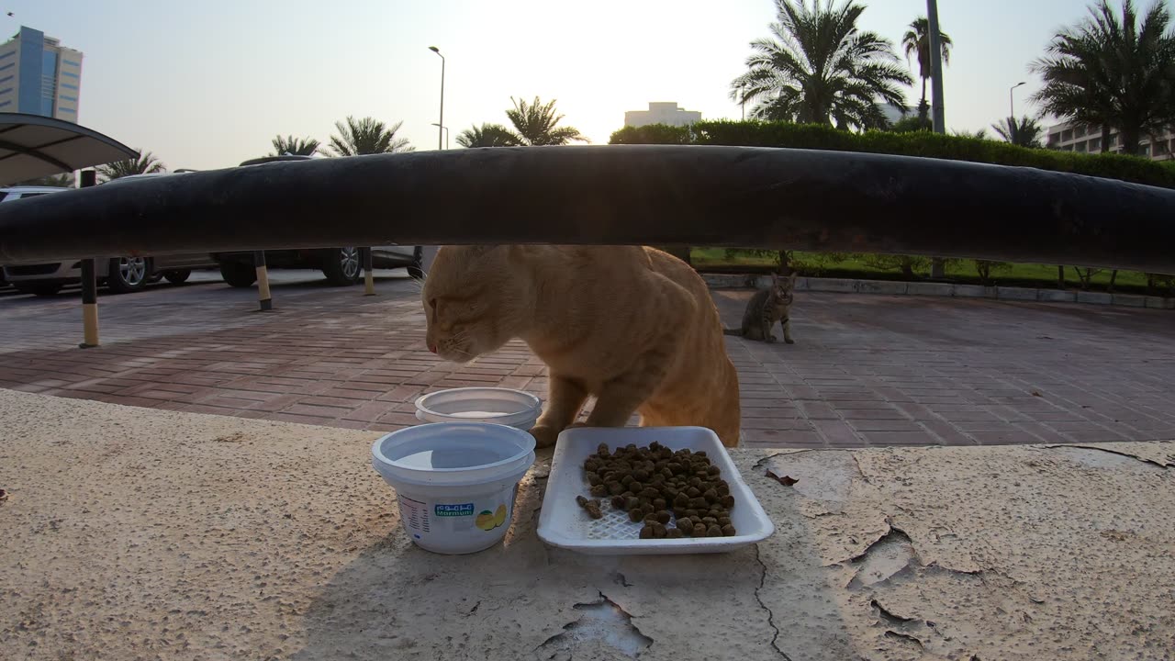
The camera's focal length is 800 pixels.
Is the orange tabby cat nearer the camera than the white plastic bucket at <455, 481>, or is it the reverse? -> the white plastic bucket
